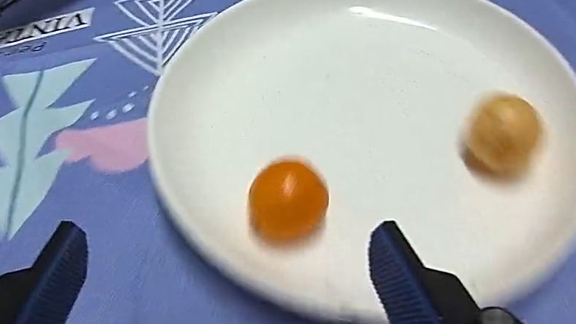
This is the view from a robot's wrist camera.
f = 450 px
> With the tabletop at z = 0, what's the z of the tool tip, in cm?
8.5
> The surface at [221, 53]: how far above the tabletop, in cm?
2.2
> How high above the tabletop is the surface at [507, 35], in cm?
2.4
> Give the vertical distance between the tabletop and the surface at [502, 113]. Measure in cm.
3.6
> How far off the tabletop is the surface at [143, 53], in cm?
0.0
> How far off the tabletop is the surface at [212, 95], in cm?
1.7
